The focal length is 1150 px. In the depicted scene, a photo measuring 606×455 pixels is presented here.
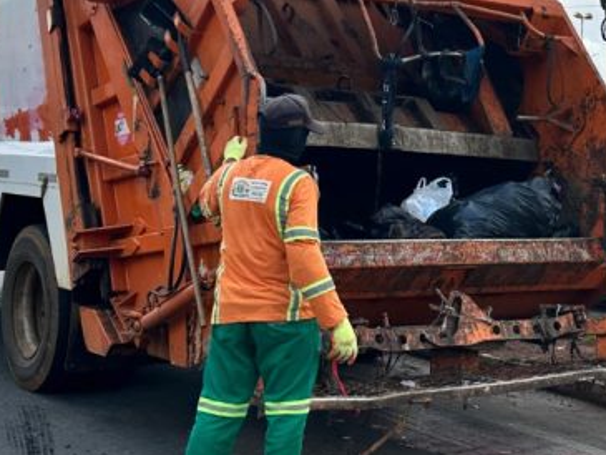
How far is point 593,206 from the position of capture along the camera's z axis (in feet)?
19.5

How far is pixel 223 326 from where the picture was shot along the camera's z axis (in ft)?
13.9

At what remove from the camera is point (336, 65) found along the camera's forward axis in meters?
6.37

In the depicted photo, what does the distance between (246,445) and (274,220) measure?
1.78m

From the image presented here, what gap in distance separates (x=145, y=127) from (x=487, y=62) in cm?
216

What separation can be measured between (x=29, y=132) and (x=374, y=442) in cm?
257

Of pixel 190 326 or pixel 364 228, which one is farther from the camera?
pixel 364 228

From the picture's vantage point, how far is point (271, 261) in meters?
4.17

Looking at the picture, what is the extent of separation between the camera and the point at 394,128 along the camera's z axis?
18.7 feet

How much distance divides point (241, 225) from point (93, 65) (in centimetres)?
196

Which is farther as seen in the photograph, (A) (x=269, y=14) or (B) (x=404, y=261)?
(A) (x=269, y=14)

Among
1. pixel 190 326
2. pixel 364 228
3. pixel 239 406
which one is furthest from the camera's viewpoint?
pixel 364 228

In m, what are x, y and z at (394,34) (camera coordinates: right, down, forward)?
(0.50, -1.06, 6.30)

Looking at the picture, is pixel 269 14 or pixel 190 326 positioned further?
pixel 269 14

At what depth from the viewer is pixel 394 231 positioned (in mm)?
5787

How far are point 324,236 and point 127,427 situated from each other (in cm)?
140

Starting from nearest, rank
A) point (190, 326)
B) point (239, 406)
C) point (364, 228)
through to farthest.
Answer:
1. point (239, 406)
2. point (190, 326)
3. point (364, 228)

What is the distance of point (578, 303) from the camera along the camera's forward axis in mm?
6023

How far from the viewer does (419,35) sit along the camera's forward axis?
630cm

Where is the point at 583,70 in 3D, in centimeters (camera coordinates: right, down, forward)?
(151, -84, 607)

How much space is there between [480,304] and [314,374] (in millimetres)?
1696

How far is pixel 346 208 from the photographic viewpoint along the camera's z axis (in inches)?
251

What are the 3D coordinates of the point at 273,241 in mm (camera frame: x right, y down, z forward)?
(-104, 50, 4183)
